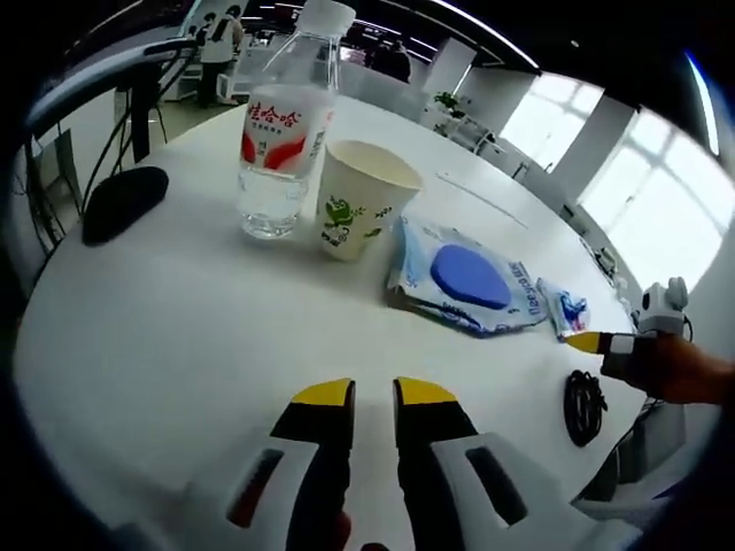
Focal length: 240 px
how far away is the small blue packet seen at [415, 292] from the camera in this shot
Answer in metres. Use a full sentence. In camera coordinates, the small blue packet seen at [415, 292] has a depth of 0.188 meters.
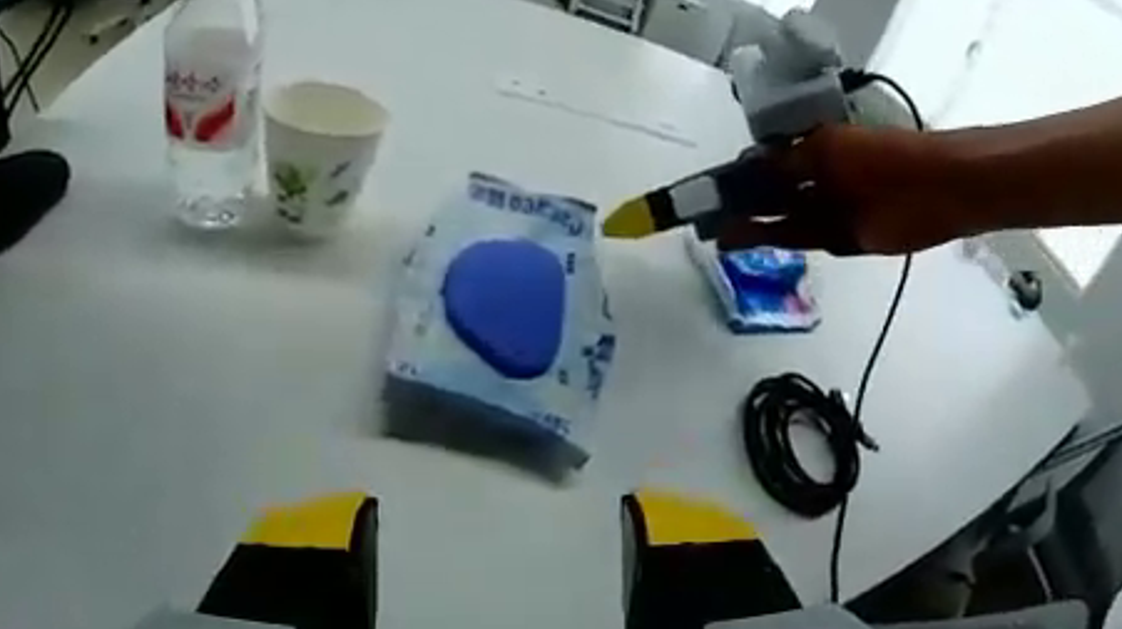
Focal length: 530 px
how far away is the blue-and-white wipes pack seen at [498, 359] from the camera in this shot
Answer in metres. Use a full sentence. In camera coordinates, the blue-and-white wipes pack seen at [498, 359] has a depth of 0.275 meters.
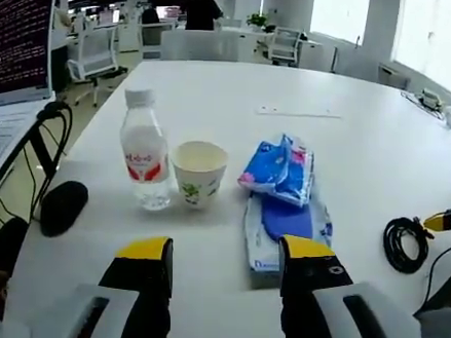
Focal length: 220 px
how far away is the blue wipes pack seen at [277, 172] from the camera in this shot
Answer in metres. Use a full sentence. In camera coordinates, the blue wipes pack seen at [277, 172] has a depth of 0.328 meters.
